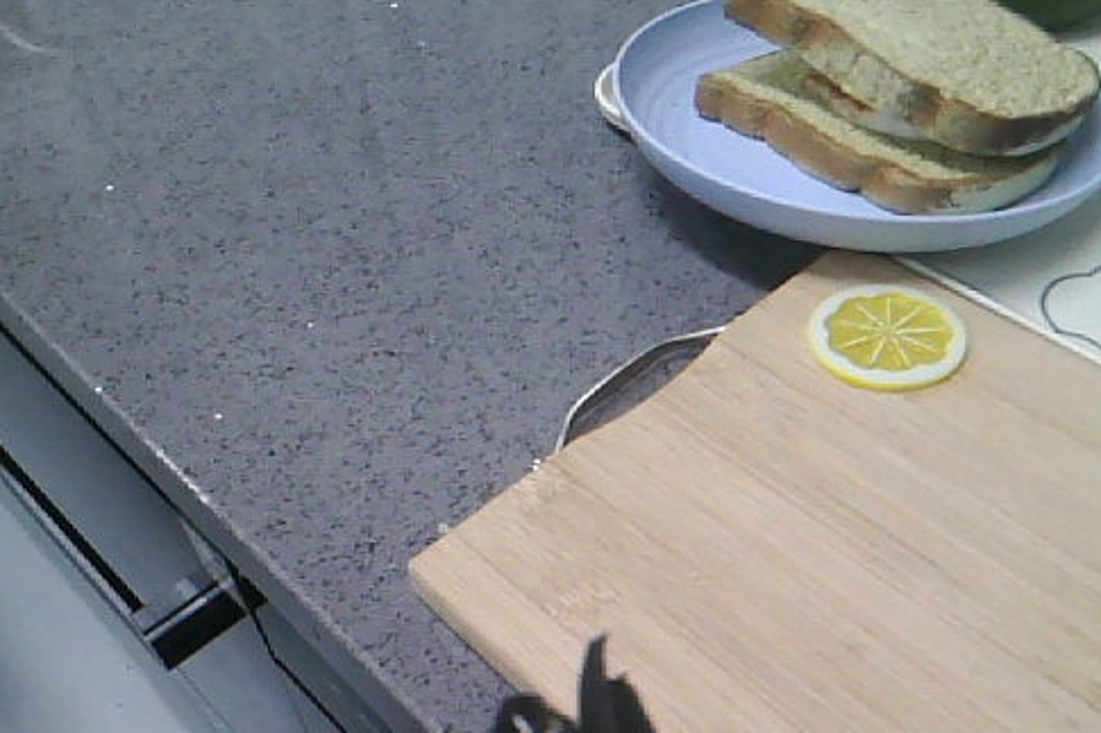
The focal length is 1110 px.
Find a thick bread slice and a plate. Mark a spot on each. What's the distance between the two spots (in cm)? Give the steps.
Thick bread slice: pixel (763, 98), depth ≈ 50.1 cm
Plate: pixel (768, 200), depth ≈ 43.5 cm
Gap across the image ≈ 6.2 cm
Depth gap = 50.1 - 43.5 = 6.6 cm
Total distance = sqrt(gap across the image^2 + depth gap^2) = sqrt(6.2^2 + 6.6^2) = 9.1 cm
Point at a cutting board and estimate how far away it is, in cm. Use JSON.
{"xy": [950, 634], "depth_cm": 33.9}
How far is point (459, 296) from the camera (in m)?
0.48
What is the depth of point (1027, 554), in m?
0.36
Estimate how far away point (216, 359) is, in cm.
46.6
